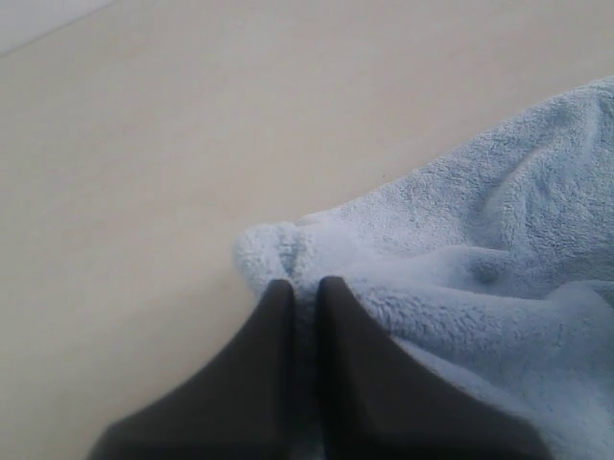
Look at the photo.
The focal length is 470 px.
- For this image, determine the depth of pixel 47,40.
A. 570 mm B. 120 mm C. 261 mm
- A
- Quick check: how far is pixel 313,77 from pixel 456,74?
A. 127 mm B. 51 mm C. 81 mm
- A
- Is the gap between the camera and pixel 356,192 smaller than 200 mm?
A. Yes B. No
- B
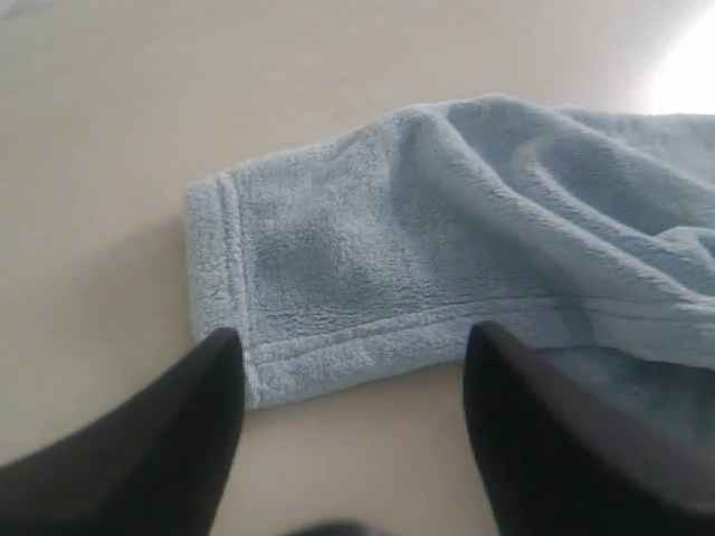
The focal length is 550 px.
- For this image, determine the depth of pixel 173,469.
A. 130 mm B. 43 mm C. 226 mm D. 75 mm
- D
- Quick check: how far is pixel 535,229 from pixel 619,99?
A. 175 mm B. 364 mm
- A
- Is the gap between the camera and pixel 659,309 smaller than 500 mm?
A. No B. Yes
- B
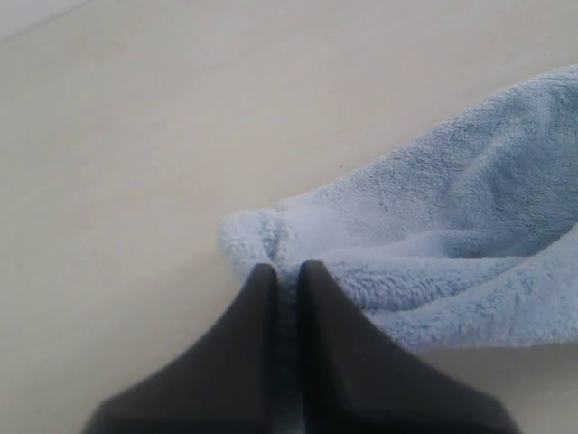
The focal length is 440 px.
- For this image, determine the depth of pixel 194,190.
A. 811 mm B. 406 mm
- B
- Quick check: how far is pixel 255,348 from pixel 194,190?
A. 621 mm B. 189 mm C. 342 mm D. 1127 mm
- C
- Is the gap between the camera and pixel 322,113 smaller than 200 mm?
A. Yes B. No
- B
